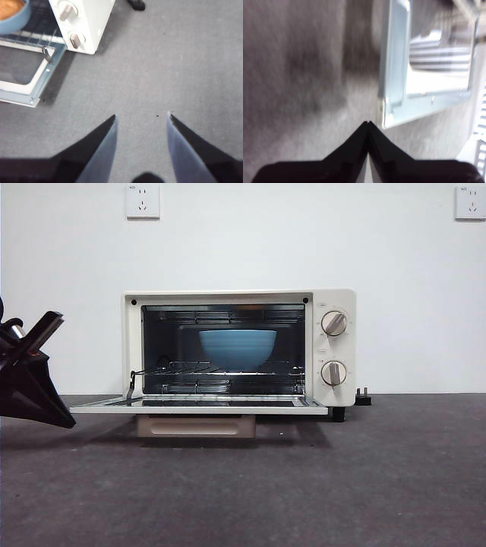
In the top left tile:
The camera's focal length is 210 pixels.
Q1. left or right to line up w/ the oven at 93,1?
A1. left

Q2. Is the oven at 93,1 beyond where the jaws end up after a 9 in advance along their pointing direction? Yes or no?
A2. yes

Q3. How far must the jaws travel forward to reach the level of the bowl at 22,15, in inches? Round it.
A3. 12

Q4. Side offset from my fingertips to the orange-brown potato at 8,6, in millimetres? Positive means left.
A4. +263

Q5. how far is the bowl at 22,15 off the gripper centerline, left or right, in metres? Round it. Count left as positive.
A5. +0.24

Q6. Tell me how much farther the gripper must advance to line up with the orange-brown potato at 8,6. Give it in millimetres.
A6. 309

